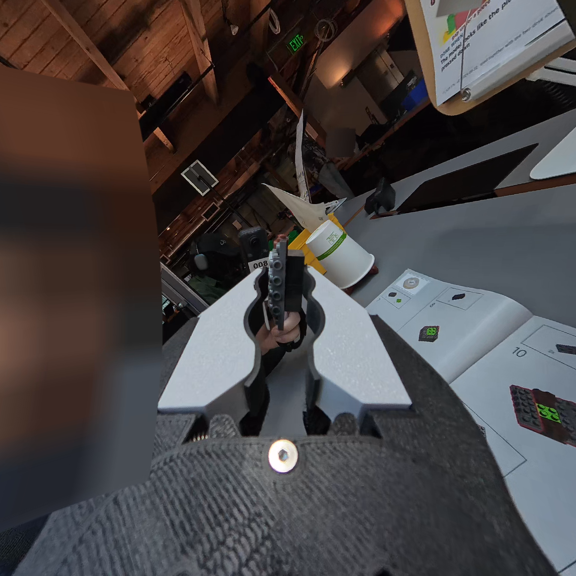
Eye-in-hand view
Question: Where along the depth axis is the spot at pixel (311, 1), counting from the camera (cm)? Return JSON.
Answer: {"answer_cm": 446.8}

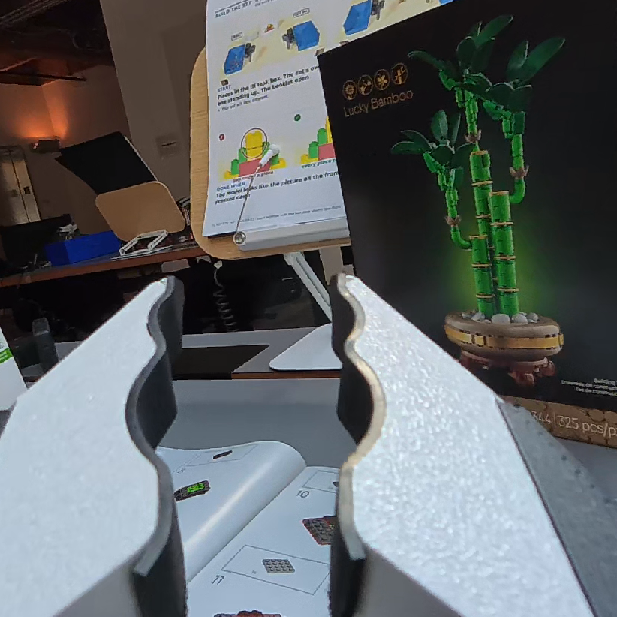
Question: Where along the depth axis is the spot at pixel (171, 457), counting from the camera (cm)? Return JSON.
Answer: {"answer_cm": 45.0}

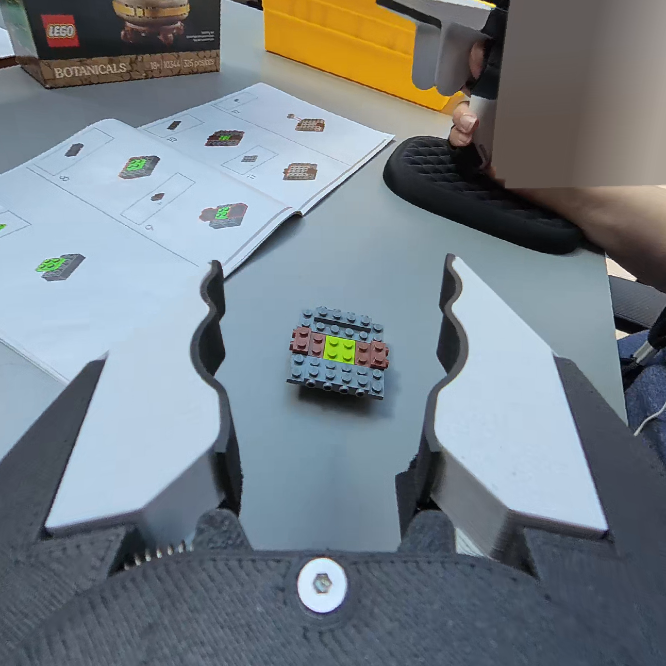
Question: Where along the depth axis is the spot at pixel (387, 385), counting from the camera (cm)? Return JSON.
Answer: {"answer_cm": 22.8}

